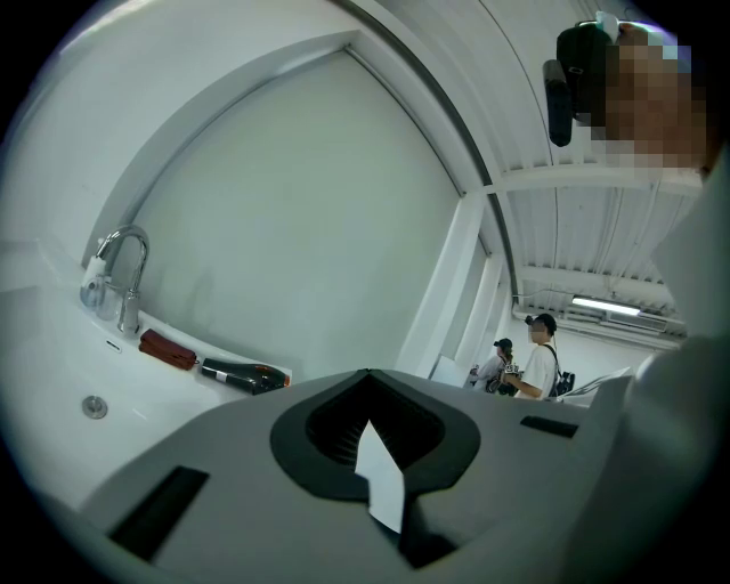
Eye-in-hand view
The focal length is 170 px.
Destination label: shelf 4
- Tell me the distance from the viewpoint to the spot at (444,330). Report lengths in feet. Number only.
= 4.0
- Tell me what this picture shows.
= A fisheye view from a gripper shows a white sink with a chrome faucet, a folded brown cloth and a dark hair dryer, with people in the background.
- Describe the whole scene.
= A grey gripper body with a dark central opening fills the bottom of a fisheye view, next to a white sink with a curved chrome faucet. A folded brown cloth and a dark hair dryer lie along the edge of the sink, in front of a large pale panel. To the right, people wearing dark headgear are in a white room with a ribbed ceiling and a lit lamp, and one of them is close to the camera with a blurred face.
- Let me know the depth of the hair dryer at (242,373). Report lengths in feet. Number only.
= 1.3
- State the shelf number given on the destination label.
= Shelf 4
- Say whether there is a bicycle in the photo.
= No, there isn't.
